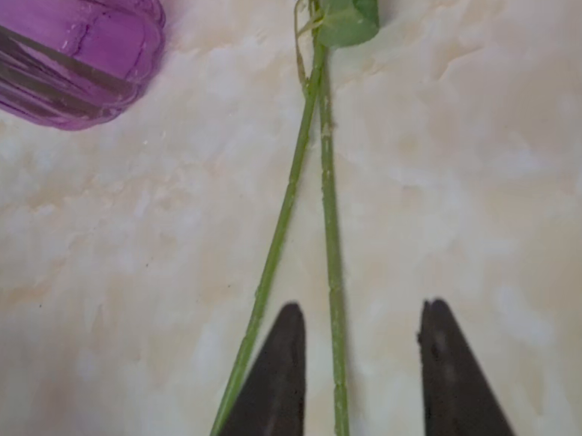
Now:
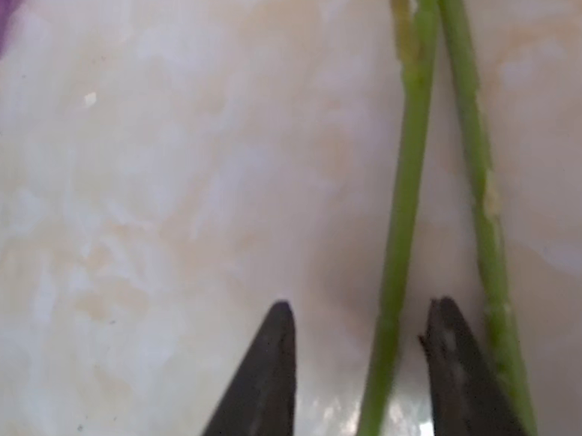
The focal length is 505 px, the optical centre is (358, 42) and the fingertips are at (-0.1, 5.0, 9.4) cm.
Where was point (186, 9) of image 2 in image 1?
[229, 73]
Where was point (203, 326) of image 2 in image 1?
[215, 204]
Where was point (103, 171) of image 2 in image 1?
[181, 141]
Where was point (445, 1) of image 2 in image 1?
[322, 68]
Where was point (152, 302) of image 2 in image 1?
[194, 197]
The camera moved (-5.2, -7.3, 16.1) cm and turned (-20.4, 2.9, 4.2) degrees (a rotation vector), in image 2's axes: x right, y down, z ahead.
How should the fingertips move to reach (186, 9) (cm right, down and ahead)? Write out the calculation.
Same point in image 1: (229, 73)
Lens distortion: small
With the camera's turn undone = (229, 73) rotated by (20.4, -2.9, -4.2) degrees = (191, -101)
Shift in y = -101 - 9 = -110 px
Pixels from centre = -101 - 42 = -143 px
Depth = (focal length · move down - pixels from centre · move ahead) / shift = (505 · (-7.3) - (-143) · 16.1) / (-110) = (-3686.5 - (-2302.3)) / (-110) = -1384.2 / (-110) = 12.6 cm
Right of the camera = (x - centre x) · depth / focal length = (186 - 358) · 12.6 / 505 = -4.3 cm
Down from the camera = (y - centre y) · depth / focal length = (9 - 42) · 12.6 / 505 = -0.8 cm
Offset = (right, down, depth) - fingertips = (-4.3, -0.8, 12.6) - (-0.1, 5.0, 9.4) = (-4.2, -5.8, 3.2) cm
Is that point where the fingertips would close? no
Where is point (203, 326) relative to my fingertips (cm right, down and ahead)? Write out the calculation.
Same point in image 1: (215, 204)
Lens distortion: small
With the camera's turn undone = (215, 204) rotated by (20.4, -2.9, -4.2) degrees = (200, 31)
Shift in y = 31 - 326 = -295 px
Pixels from centre = 31 - 42 = -11 px
Depth = (focal length · move down - pixels from centre · move ahead) / shift = (505 · (-7.3) - (-11) · 16.1) / (-295) = (-3686.5 - (-177.1)) / (-295) = -3509.4 / (-295) = 11.9 cm
Right of the camera ≈ -3.7 cm
Down from the camera ≈ 6.3 cm
Offset = (right, down, depth) - fingertips = (-3.7, 6.3, 11.9) - (-0.1, 5.0, 9.4) = (-3.6, 1.3, 2.5) cm
Is that point where the fingertips would close? no
